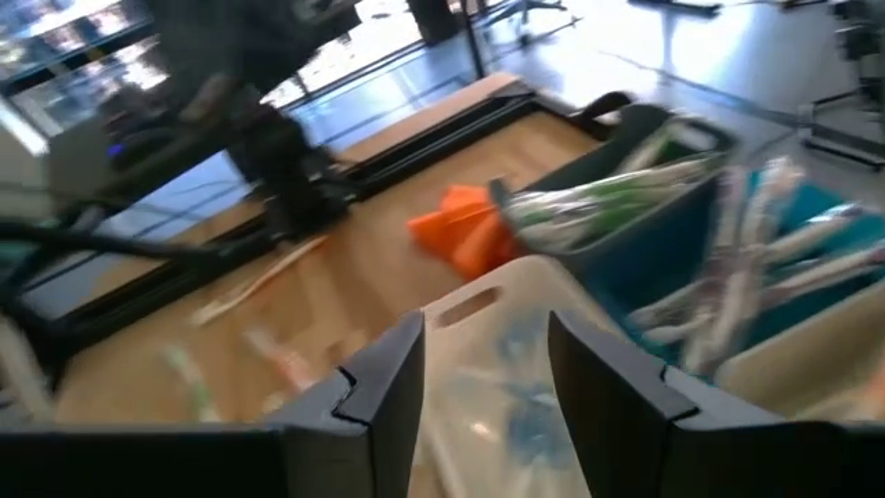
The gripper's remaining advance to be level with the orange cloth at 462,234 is 367 mm.
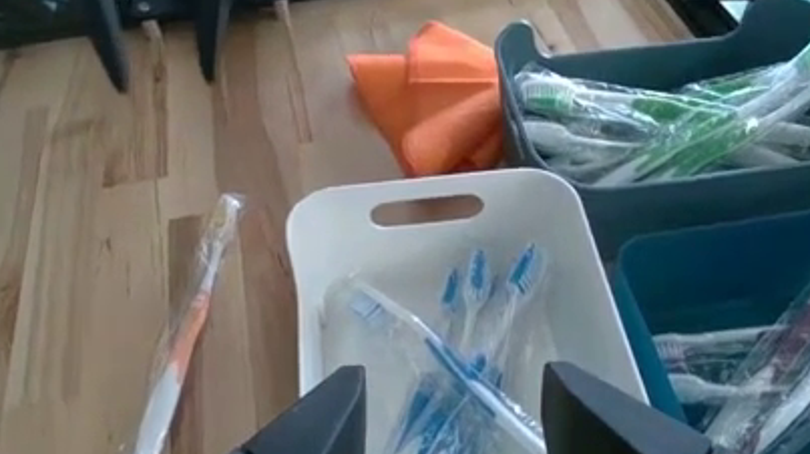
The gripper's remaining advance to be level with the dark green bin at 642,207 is 211 mm.
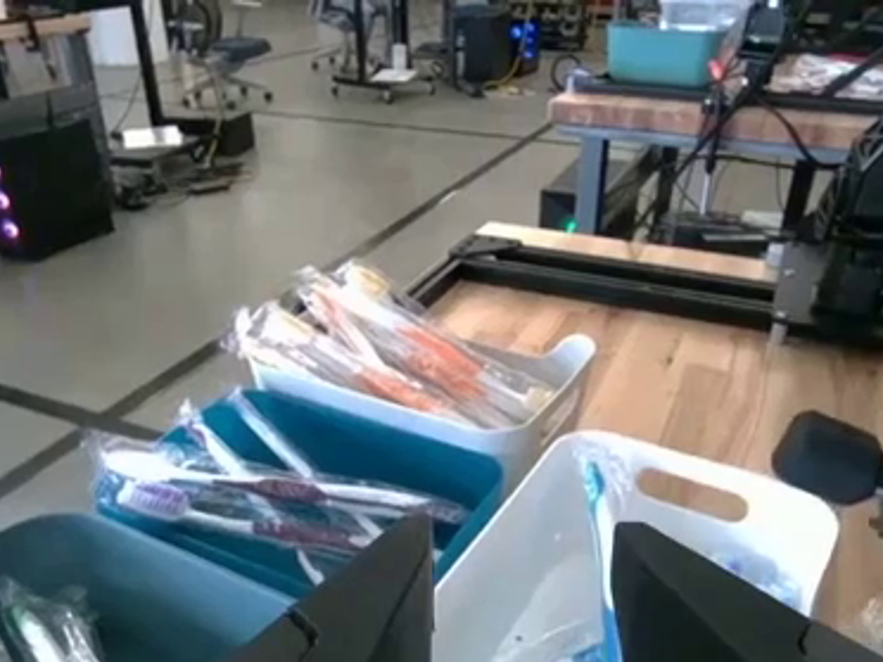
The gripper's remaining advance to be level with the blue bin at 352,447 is 322 mm.
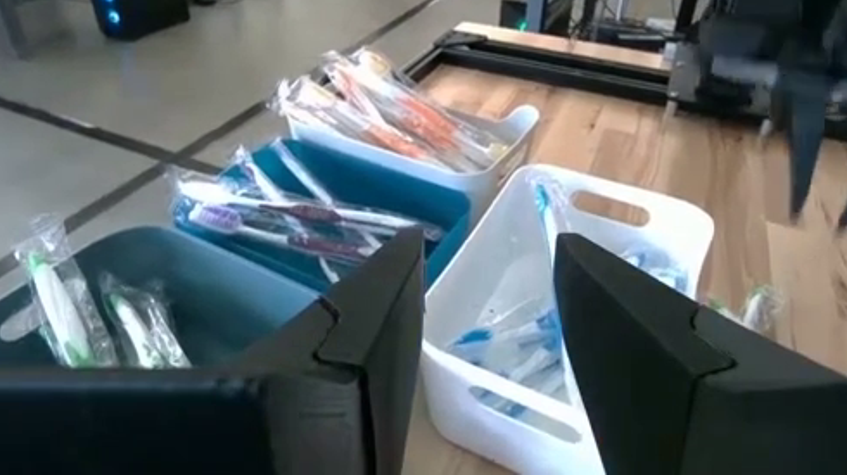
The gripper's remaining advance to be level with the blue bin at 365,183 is 319 mm.
